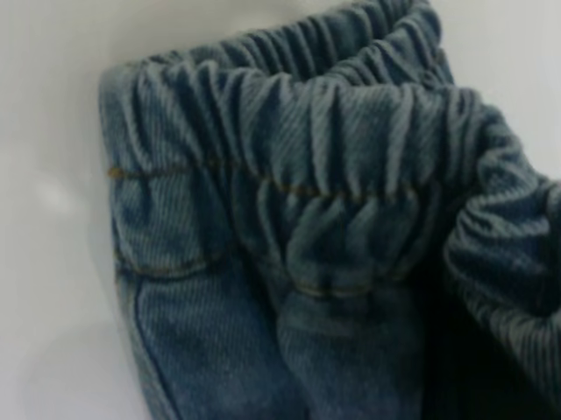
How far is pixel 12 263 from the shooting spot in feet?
0.345

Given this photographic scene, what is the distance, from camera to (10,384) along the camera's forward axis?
0.344 ft

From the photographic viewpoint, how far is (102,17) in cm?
11.1

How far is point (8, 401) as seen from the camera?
0.105 m

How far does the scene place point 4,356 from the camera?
0.342ft
